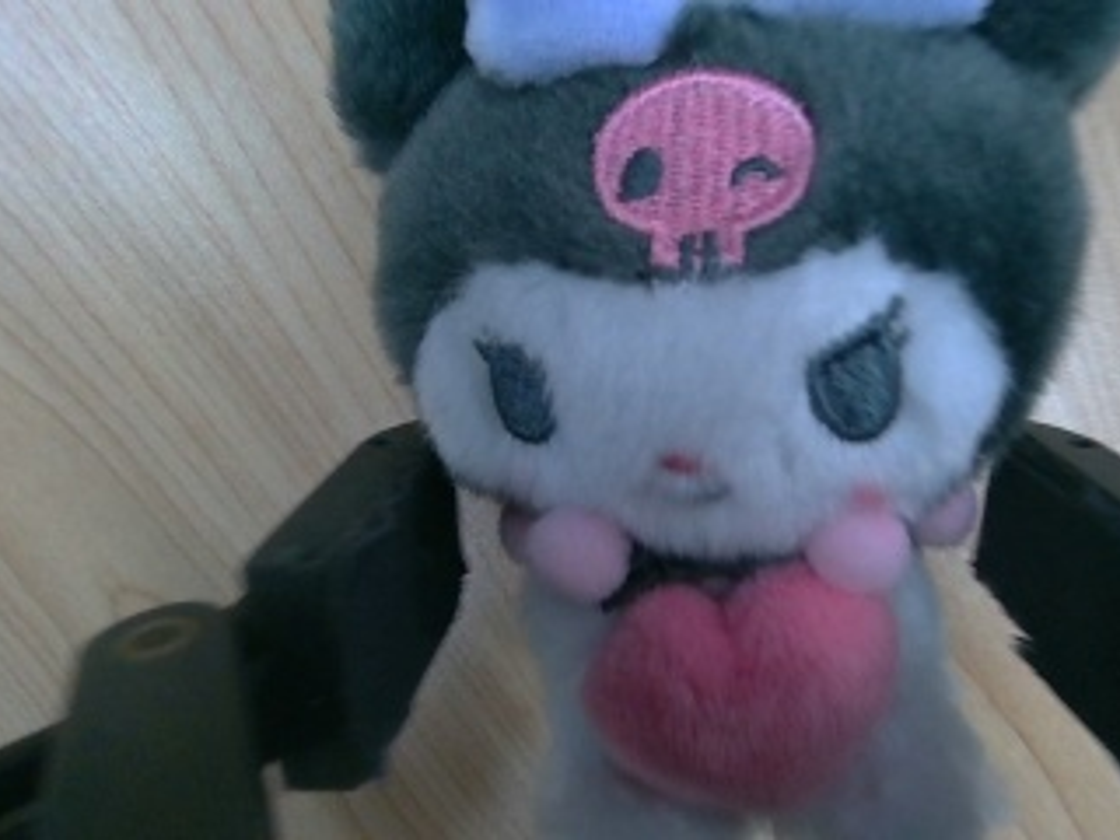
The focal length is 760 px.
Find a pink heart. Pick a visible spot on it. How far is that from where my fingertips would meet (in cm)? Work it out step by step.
Where the fingertips would meet: at (713, 463), depth: about 11.2 cm
Pink heart: at (740, 687), depth: about 6.0 cm
Ahead = object depth - fingertip depth = 6.0 - 11.2 = -5.2 cm
Right of the fingertips: about -0.2 cm
Down from the fingertips: about 1.5 cm
Distance = sqrt(ahead^2 + right^2 + down^2) = sqrt((-5.2)^2 + (-0.2)^2 + 1.5^2) = 5.4 cm
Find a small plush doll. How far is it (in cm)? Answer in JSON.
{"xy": [733, 218], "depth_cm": 5.5}
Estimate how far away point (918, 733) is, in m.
0.066
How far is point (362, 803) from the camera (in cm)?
13.5
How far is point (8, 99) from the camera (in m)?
0.104
